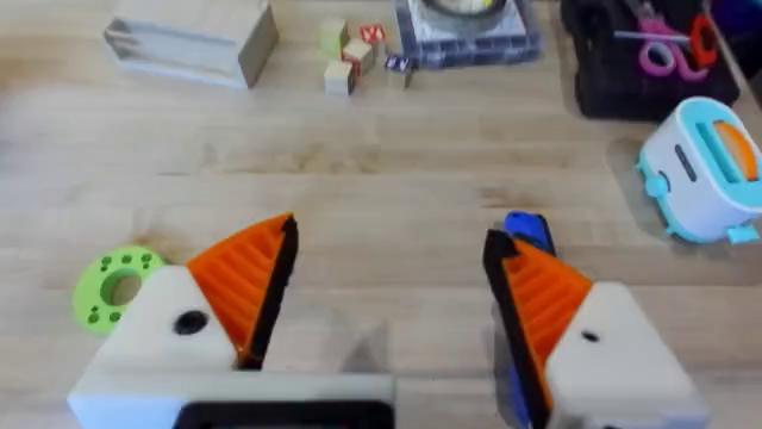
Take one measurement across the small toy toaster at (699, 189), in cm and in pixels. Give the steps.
Physical size ≈ 14.8 cm
Edge pixels: (699, 97), (699, 242)
Size in the image = 242 - 97 = 145 px
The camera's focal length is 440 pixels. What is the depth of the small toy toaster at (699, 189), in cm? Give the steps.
Depth = focal length * physical size / size in the image = 440 * 14.8 / 145 = 44.9 cm
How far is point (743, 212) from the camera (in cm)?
38.9
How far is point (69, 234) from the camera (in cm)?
46.1
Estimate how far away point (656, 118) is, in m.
0.54
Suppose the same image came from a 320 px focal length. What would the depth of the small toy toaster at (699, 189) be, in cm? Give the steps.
Depth = focal length * physical size / size in the image = 320 * 14.8 / 145 = 32.7 cm
